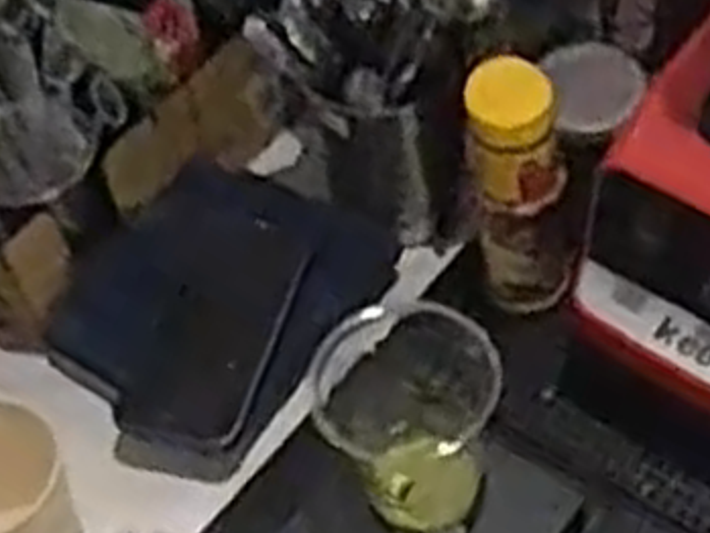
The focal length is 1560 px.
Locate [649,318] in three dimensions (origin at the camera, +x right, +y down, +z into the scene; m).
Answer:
(0.150, 0.026, 0.782)

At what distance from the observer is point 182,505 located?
2.828ft

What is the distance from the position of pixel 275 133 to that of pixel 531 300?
0.653 ft

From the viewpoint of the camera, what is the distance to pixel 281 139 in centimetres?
98.5

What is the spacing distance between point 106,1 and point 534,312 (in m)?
0.300

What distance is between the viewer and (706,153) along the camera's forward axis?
75.0 centimetres

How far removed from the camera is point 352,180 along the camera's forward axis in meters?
0.874

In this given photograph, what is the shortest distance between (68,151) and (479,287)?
0.246 meters

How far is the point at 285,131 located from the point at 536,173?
0.710 ft

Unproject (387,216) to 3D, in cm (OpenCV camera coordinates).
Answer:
(1.9, -2.8, 89.5)

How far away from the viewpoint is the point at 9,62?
896 mm

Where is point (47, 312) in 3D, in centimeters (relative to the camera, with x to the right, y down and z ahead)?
(-17.0, 2.7, 91.1)

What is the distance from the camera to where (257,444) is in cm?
87.1

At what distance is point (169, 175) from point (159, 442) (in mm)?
166

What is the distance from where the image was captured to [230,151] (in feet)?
3.173

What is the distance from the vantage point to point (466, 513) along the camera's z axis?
802 millimetres

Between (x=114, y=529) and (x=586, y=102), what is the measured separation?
0.345 meters

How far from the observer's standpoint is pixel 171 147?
943 mm
